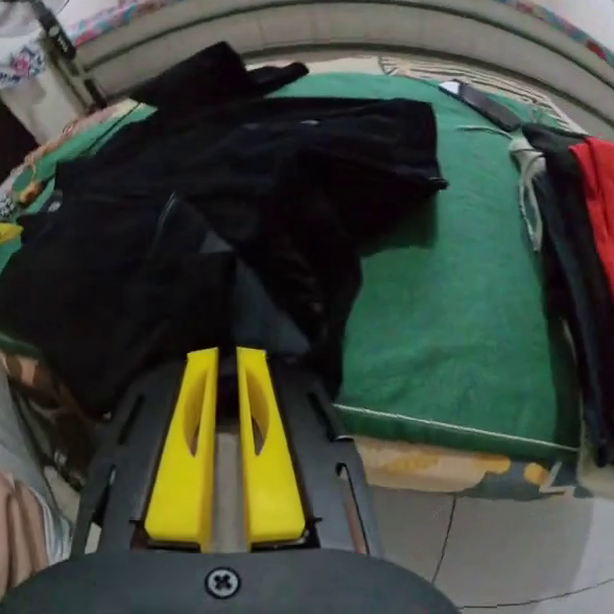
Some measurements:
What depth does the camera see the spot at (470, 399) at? about 26.6 cm
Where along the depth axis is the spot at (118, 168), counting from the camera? about 49.6 cm
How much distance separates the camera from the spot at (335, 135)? about 43.1 cm
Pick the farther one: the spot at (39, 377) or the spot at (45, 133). the spot at (45, 133)
